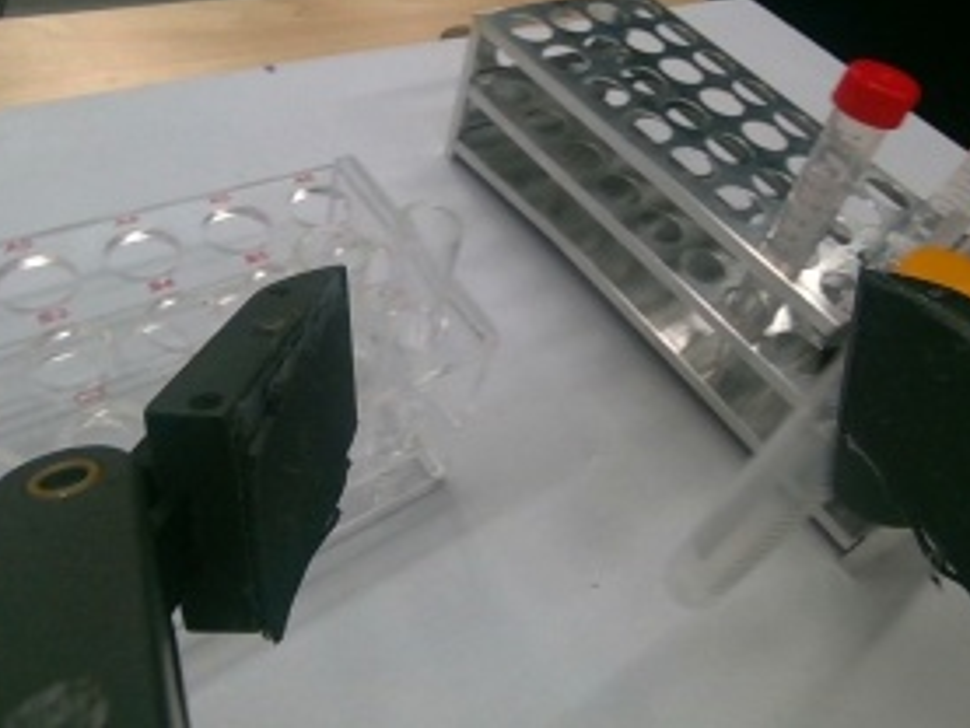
In reality, the red cap at [873, 96] is 20 millimeters wide.
